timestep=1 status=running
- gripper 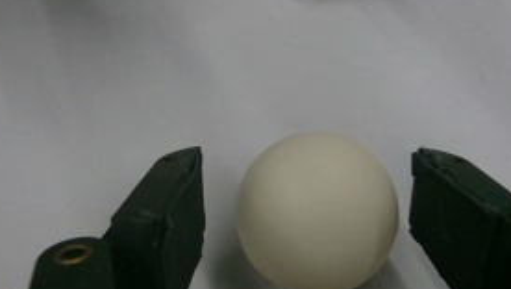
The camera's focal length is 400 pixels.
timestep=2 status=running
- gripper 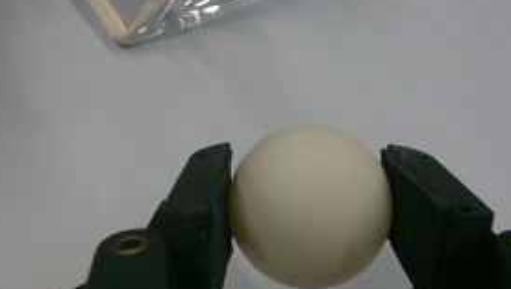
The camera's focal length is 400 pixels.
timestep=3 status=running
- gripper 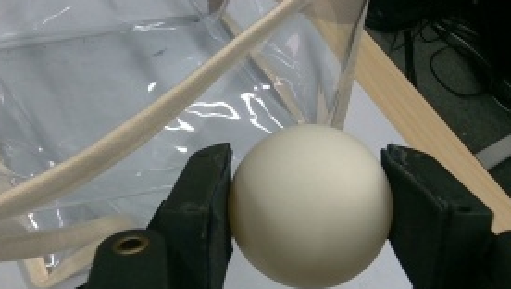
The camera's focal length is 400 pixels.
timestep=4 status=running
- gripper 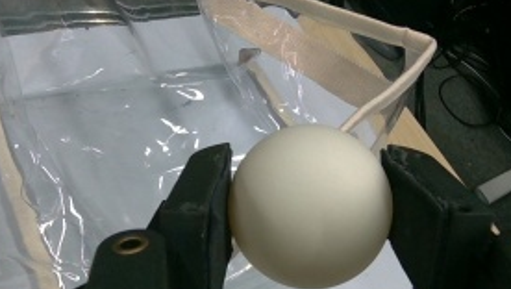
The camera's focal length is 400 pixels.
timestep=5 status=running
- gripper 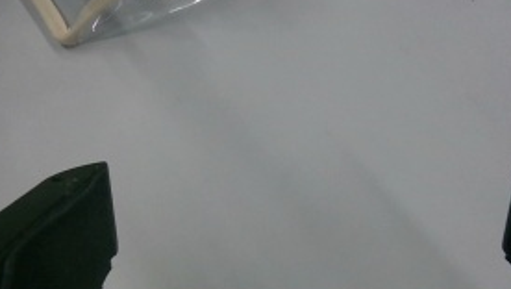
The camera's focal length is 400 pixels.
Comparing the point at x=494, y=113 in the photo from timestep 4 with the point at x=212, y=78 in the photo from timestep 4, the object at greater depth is the point at x=494, y=113 in the photo from timestep 4.
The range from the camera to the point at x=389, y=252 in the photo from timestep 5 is 20.1 centimetres.
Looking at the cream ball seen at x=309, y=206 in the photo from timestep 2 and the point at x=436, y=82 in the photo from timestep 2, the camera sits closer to the cream ball seen at x=309, y=206 in the photo from timestep 2.
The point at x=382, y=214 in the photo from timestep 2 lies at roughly 7.9 centimetres from the camera.
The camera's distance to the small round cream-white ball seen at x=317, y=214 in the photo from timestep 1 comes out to 8.4 centimetres.
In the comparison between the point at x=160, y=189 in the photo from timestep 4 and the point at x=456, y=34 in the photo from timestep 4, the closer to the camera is the point at x=160, y=189 in the photo from timestep 4.
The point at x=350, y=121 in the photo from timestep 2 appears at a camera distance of 20.0 centimetres.
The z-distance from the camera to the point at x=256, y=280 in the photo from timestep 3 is 28.7 centimetres.
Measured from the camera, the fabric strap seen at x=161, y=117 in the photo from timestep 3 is 13.1 centimetres away.
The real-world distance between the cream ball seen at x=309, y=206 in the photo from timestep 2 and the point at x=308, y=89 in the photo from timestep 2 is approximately 14.8 centimetres.
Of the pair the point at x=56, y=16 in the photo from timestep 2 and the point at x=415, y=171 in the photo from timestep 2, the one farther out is the point at x=56, y=16 in the photo from timestep 2.
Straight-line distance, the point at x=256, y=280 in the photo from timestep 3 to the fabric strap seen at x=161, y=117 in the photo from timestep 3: 19.2 centimetres.
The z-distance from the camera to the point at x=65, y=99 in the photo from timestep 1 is 14.6 centimetres.
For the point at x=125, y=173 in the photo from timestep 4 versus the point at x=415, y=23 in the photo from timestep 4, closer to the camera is the point at x=125, y=173 in the photo from timestep 4.
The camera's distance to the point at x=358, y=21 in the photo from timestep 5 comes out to 28.9 centimetres.
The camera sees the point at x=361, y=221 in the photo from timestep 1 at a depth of 8.5 centimetres.
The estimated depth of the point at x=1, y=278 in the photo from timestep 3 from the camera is 24.9 centimetres.
